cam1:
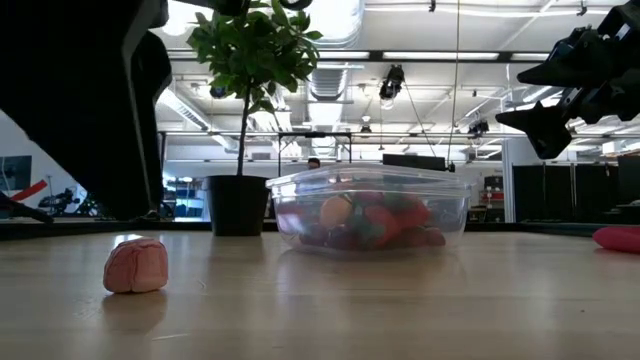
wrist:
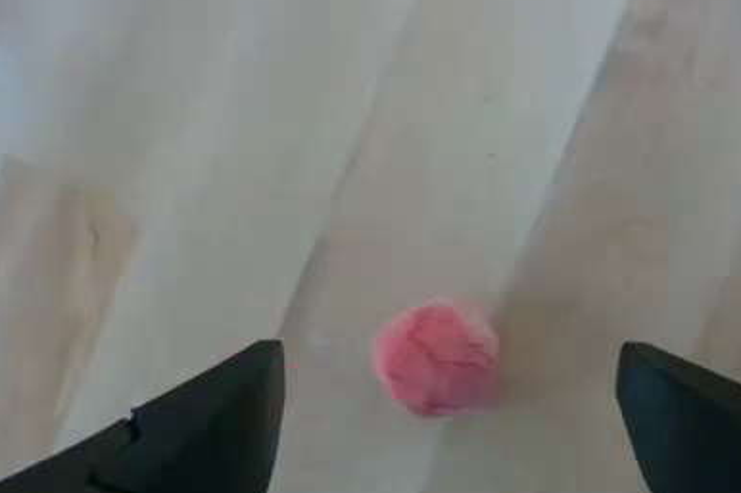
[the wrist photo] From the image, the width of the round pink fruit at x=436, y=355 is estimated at 3cm.
